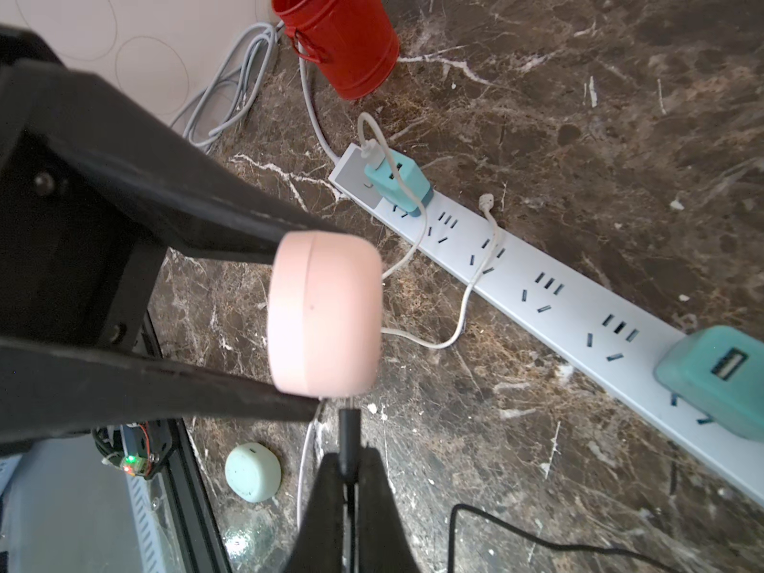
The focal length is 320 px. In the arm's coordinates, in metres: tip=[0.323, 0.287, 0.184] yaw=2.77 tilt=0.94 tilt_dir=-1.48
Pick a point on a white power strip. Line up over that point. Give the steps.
White power strip: at (605, 335)
Going straight down, the gripper lands at: (476, 435)
Offset right in the image ≈ 0.084 m
Offset up in the image ≈ 0.054 m
Image right, in the arm's axes = (cos(yaw), sin(yaw)) = (cos(2.77), sin(2.77)) = (-0.932, 0.363)
Image up, in the arm's axes = (-sin(yaw), cos(yaw)) = (-0.363, -0.932)
Move = offset right × image right + offset up × image up = 0.084 × (-0.932, 0.363) + 0.054 × (-0.363, -0.932) = (-0.098, -0.020) m
Target = tip + move = (0.323, 0.287) + (-0.098, -0.020) = (0.225, 0.267) m
Length of the move = √((-0.098)² + (-0.020)²) = 0.100 m
Lined up to begin with (within 0.02 m)? 0.100 ≥ 0.02, so no
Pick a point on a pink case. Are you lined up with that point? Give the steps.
Pink case: at (324, 287)
Going straight down, the gripper lands at: (476, 435)
Offset right in the image ≈ 0.016 m (measured in the arm's xy plane; from this camera angle, the point appears left of the landing spot)
Offset up in the image ≈ 0.038 m
Image right, in the arm's axes = (cos(yaw), sin(yaw)) = (cos(2.77), sin(2.77)) = (-0.932, 0.363)
Image up, in the arm's axes = (-sin(yaw), cos(yaw)) = (-0.363, -0.932)
Move = offset right × image right + offset up × image up = 0.016 × (-0.932, 0.363) + 0.038 × (-0.363, -0.932) = (-0.029, -0.030) m
Target = tip + move = (0.323, 0.287) + (-0.029, -0.030) = (0.294, 0.257) m
Length of the move = √((-0.029)² + (-0.030)²) = 0.042 m
Lined up (within 0.02 m)? 0.042 ≥ 0.02, so no
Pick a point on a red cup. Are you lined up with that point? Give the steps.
Red cup: at (344, 32)
Going straight down, the gripper lands at: (476, 435)
Offset right in the image ≈ -0.069 m
Offset up in the image ≈ 0.345 m
Image right, in the arm's axes = (cos(yaw), sin(yaw)) = (cos(2.77), sin(2.77)) = (-0.932, 0.363)
Image up, in the arm's axes = (-sin(yaw), cos(yaw)) = (-0.363, -0.932)
Move = offset right × image right + offset up × image up = -0.069 × (-0.932, 0.363) + 0.345 × (-0.363, -0.932) = (-0.061, -0.347) m
Target = tip + move = (0.323, 0.287) + (-0.061, -0.347) = (0.262, -0.060) m
Length of the move = √((-0.061)² + (-0.347)²) = 0.352 m
Lined up (within 0.02 m)? 0.352 ≥ 0.02, so no
